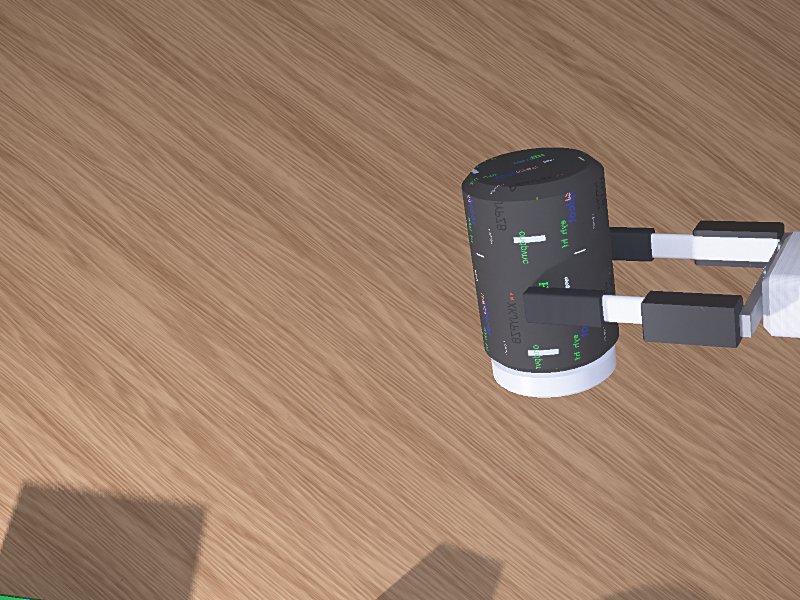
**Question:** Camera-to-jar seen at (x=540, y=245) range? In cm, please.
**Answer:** 62.6

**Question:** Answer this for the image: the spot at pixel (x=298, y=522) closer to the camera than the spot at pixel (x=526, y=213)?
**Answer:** No

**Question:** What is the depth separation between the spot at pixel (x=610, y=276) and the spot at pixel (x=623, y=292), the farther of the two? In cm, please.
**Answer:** 31.4

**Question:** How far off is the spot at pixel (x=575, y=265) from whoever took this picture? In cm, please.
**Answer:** 63.4

